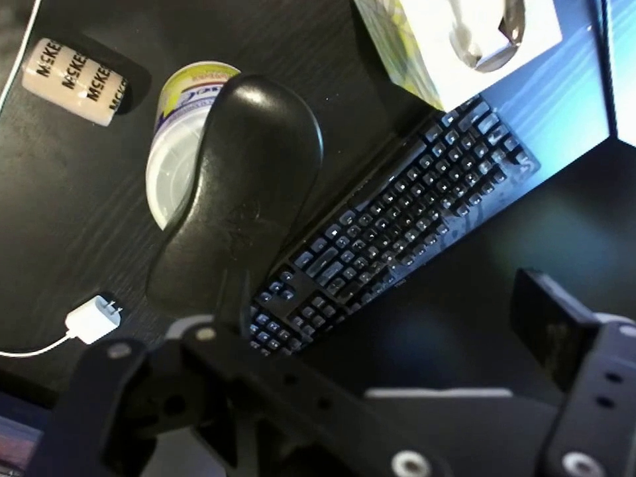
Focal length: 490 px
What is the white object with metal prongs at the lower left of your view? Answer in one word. Charger
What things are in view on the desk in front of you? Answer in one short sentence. I can see a black keyboard, a smooth black case, a tub with a white lid, a tissue box, a white charger and a tan roll with black lettering.
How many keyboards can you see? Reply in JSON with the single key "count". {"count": 1}
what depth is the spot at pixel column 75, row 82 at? 16.5 inches
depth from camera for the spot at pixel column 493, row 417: 3.6 inches
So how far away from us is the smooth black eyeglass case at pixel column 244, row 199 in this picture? 11.1 inches
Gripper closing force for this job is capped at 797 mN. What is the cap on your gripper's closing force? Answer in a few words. 797 mN
